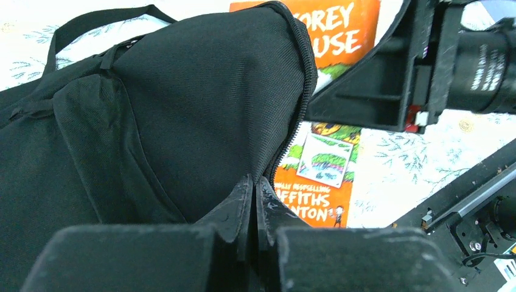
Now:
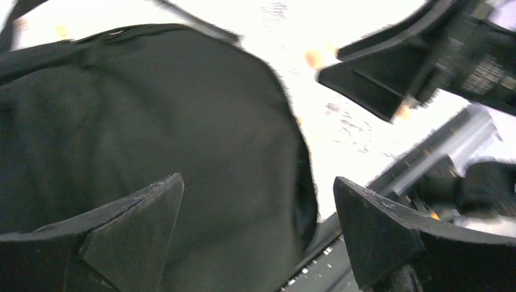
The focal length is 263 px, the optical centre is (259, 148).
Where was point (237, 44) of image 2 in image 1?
hidden
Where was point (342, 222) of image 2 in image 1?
on the gripper
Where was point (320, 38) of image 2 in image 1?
hidden
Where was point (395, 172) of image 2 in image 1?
[460, 193]
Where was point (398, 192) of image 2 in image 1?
[464, 217]
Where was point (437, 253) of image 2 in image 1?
on the gripper
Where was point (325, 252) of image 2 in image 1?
hidden
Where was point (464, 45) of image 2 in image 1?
moved
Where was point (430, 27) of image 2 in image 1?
moved
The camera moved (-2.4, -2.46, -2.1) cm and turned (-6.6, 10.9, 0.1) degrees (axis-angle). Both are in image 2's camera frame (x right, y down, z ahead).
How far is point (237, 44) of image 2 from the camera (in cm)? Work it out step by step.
Match in image 1: hidden, so can't triangulate
Estimated depth ~ 39.7 cm
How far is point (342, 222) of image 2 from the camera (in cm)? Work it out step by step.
Match in image 1: it moves with the camera, so can't triangulate
Estimated depth ~ 13.2 cm
